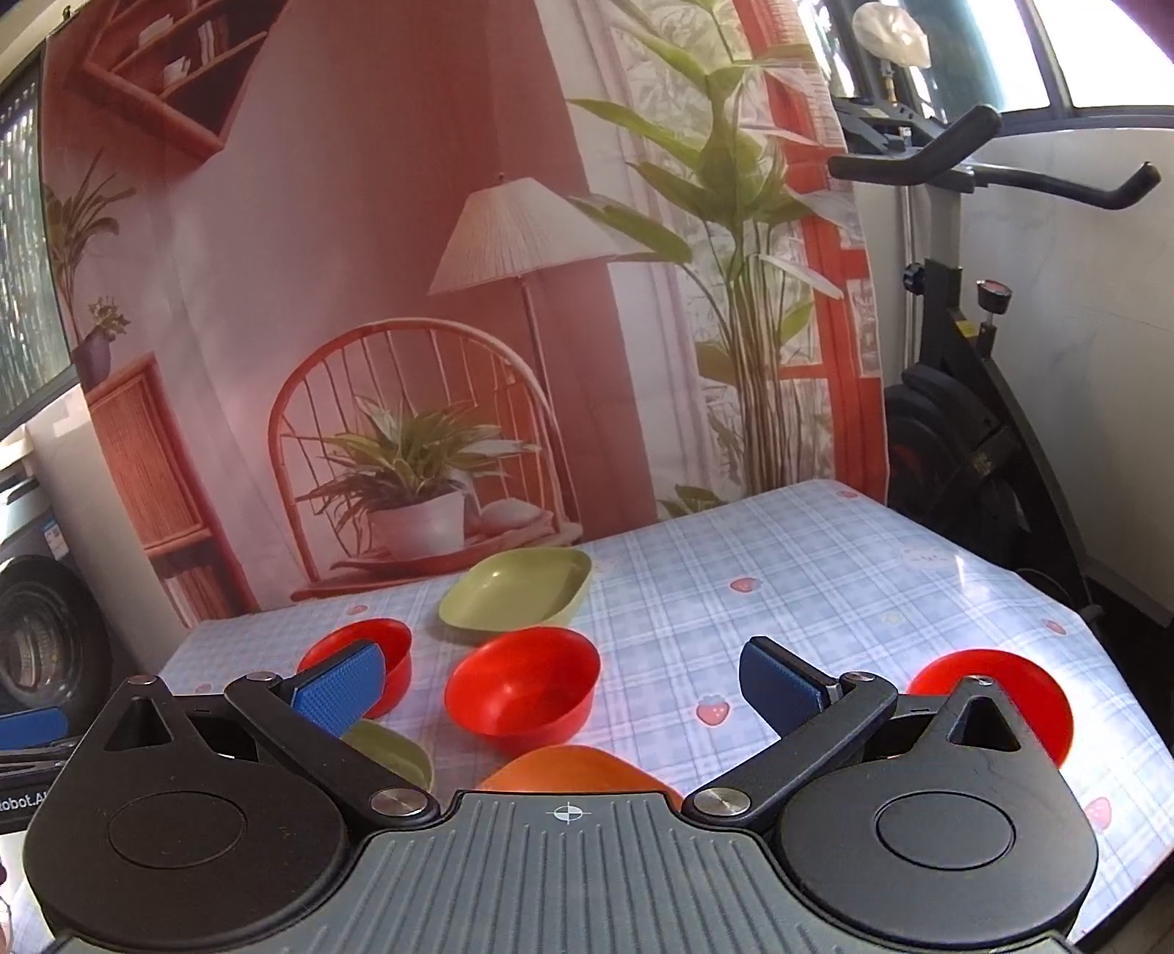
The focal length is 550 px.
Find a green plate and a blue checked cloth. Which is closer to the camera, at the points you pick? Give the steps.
Green plate: at (519, 588), depth ≈ 58.6 cm
Blue checked cloth: at (837, 577), depth ≈ 46.3 cm
Compare the depths: 46.3 < 58.6
Closer: blue checked cloth
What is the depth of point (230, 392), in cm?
66.2
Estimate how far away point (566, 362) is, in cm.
68.9
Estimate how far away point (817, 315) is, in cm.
67.2
